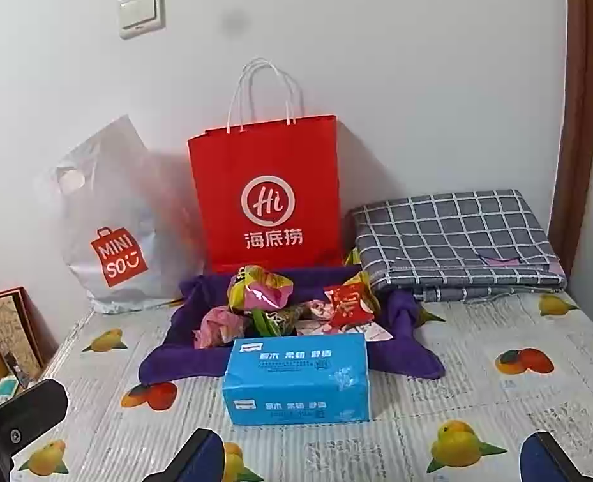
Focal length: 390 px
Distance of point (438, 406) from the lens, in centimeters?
roughly 38.0 cm

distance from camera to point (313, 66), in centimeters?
roughly 63.6 cm

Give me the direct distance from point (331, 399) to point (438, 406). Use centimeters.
roughly 12.2 cm

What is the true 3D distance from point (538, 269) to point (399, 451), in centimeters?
roughly 40.7 cm

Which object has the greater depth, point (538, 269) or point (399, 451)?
point (538, 269)

